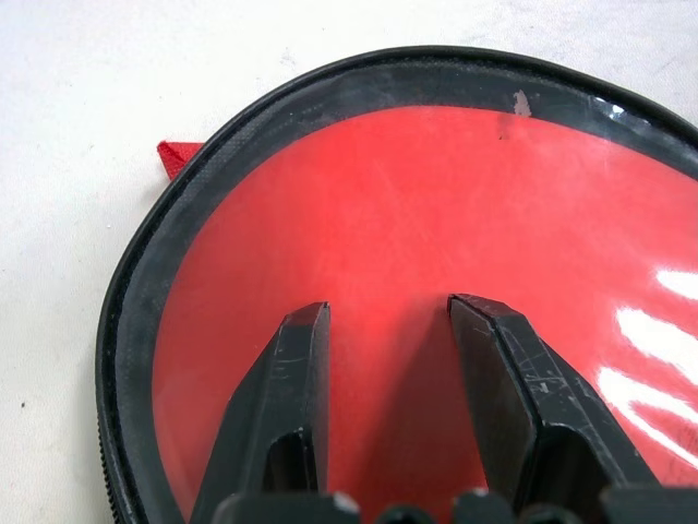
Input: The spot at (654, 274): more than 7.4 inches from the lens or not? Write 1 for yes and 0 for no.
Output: 0
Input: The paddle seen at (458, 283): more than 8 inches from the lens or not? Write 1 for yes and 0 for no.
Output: 0
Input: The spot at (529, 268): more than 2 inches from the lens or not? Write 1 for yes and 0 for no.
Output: 1
